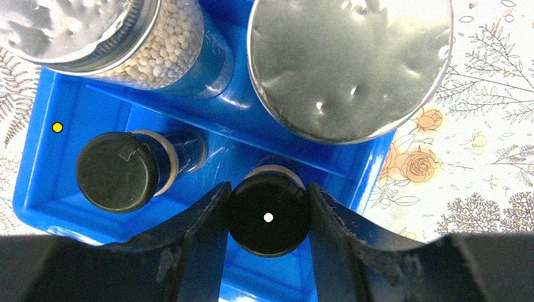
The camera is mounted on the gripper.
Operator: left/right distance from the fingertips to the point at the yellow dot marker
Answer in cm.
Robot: left by 12.9 cm
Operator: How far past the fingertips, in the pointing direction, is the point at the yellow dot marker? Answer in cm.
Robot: about 3.7 cm
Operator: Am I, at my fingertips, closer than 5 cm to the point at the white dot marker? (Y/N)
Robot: Y
